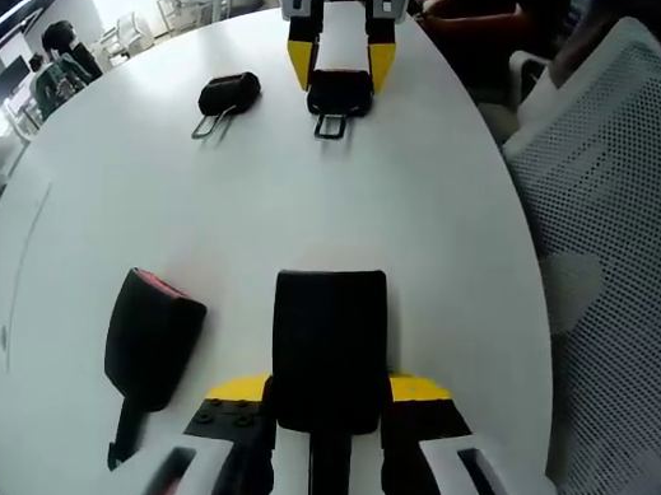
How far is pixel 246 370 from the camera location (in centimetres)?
12.9

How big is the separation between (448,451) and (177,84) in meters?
0.404

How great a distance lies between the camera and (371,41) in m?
0.162

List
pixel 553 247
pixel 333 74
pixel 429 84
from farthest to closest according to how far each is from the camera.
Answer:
1. pixel 429 84
2. pixel 333 74
3. pixel 553 247

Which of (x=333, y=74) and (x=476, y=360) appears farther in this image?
(x=333, y=74)

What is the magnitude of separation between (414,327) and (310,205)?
9.6 cm

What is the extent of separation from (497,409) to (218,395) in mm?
142

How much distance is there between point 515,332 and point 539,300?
0.097 ft

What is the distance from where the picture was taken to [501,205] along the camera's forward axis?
16.0 centimetres

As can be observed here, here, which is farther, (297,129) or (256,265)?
(297,129)

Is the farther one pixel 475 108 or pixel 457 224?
pixel 475 108

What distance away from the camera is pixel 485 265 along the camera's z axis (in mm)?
144

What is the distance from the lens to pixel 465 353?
0.126 meters

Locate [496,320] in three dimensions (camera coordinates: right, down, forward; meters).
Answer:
(0.096, 0.042, 0.131)

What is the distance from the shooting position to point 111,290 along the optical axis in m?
0.151

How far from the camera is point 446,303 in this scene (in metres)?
0.138

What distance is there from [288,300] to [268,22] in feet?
1.551

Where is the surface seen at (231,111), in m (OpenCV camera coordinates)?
(-0.091, -0.125, 0.213)

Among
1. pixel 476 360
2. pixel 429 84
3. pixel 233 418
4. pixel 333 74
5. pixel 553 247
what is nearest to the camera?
pixel 233 418

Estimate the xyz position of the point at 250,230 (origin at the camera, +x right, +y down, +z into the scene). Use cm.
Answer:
(-5.0, -1.0, 16.3)

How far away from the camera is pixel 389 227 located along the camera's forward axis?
0.520 ft

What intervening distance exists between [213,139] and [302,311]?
0.175m

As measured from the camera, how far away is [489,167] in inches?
6.83
